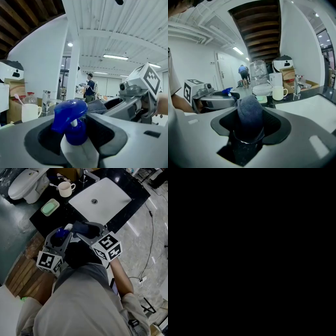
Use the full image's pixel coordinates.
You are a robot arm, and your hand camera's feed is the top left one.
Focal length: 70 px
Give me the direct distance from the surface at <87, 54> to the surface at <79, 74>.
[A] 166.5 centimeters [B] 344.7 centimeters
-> A
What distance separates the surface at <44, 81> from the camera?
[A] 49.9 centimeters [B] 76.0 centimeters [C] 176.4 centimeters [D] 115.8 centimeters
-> D
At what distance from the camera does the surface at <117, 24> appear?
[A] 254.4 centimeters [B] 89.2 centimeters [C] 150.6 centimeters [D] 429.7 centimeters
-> C
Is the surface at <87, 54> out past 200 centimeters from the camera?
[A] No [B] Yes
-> B
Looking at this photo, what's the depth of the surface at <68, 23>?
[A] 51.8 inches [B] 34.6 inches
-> A
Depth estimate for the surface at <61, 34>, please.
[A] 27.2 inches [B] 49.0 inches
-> B
